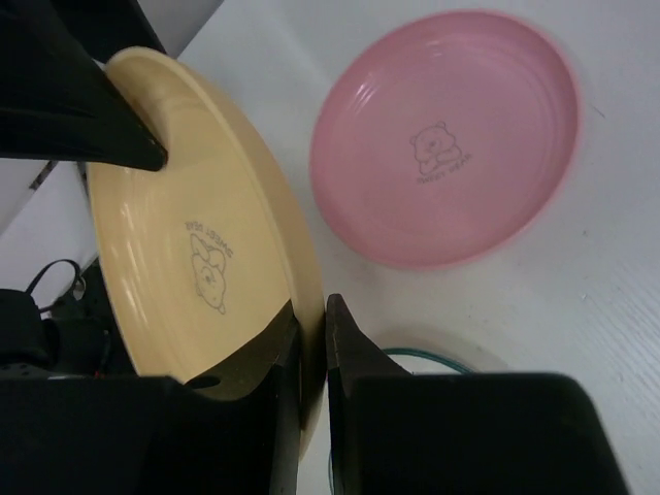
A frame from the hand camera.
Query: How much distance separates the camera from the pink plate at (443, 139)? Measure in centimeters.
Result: 30.4 cm.
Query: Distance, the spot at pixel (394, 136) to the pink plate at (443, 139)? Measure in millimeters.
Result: 40 mm.
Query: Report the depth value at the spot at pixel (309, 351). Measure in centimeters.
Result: 11.2 cm.
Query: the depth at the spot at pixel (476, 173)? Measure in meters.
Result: 0.287 m.
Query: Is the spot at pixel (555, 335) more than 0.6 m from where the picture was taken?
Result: No.
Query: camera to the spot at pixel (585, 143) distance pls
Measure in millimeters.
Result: 265 mm.
